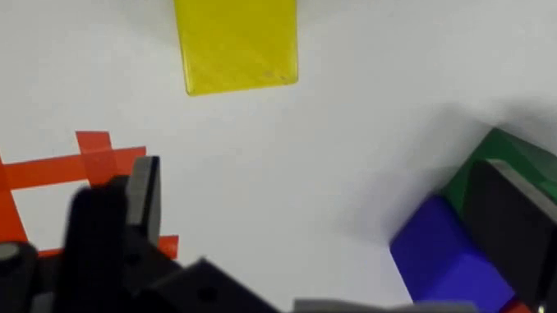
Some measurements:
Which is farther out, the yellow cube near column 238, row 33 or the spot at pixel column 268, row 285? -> The spot at pixel column 268, row 285.
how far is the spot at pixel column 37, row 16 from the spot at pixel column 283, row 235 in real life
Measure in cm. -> About 19.8cm.
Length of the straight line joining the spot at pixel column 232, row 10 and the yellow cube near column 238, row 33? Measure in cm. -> About 1.0cm.
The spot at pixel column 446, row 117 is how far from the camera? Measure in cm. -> About 33.3cm.
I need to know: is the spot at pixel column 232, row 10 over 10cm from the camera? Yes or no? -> Yes.
